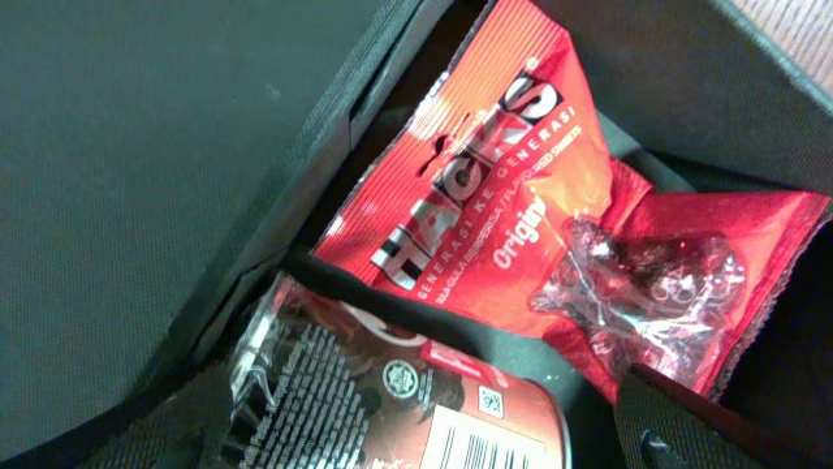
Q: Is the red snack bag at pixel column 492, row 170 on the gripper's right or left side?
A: Right.
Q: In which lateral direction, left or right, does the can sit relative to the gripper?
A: Left.
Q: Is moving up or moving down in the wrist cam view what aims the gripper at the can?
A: Down.
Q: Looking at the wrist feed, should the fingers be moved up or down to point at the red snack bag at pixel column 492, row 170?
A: Up.
